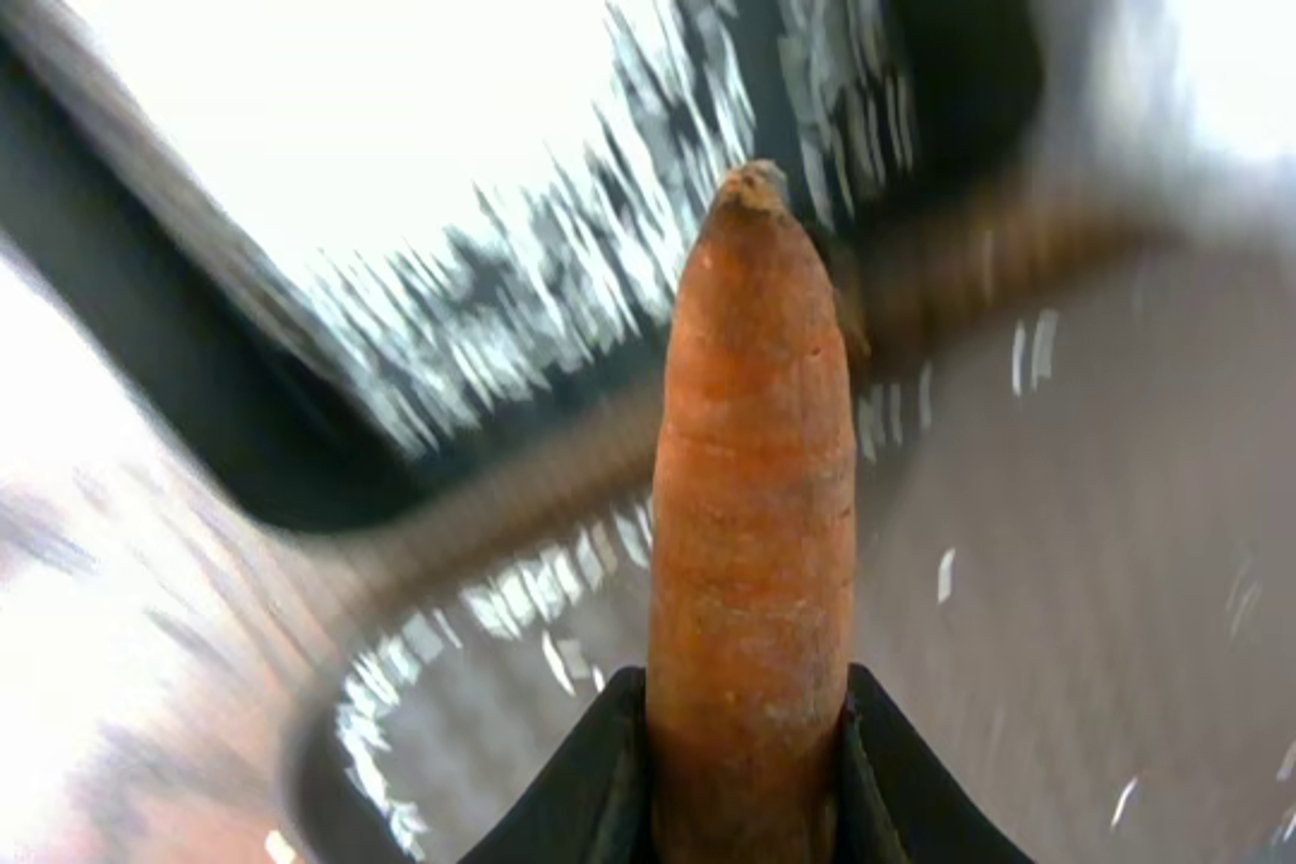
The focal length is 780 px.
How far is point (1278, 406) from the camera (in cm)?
26.9
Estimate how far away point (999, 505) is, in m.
0.245
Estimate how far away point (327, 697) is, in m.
0.199
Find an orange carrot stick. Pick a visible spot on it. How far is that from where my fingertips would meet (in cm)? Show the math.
Where the fingertips would meet: at (722, 709), depth ≈ 9.5 cm
Orange carrot stick: at (754, 459), depth ≈ 7.6 cm
Ahead = object depth − fingertip depth = 7.6 − 9.5 = -1.9 cm
Right of the fingertips ≈ 0.3 cm
Down from the fingertips ≈ -3.1 cm
Total distance = √(ahead² + right² + down²) = √((-1.9)² + 0.3² + (-3.1)²) = 3.6 cm
